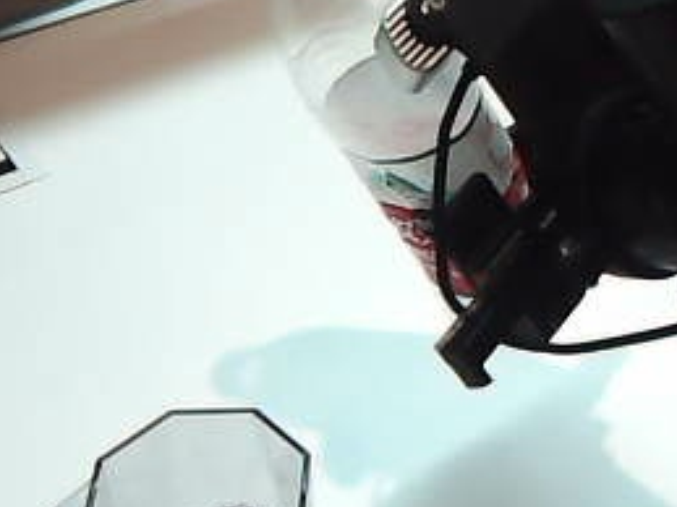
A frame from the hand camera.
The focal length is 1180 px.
Give the range difference of point (429, 335) relative to point (377, 152). (in inches)
=> 8.2
From the camera's point of view, is point (265, 6) or the uncapped bottle @ (346, 32) farther away?
=> point (265, 6)
Do you think point (560, 403) or point (273, 202) is closer to the camera?
=> point (560, 403)
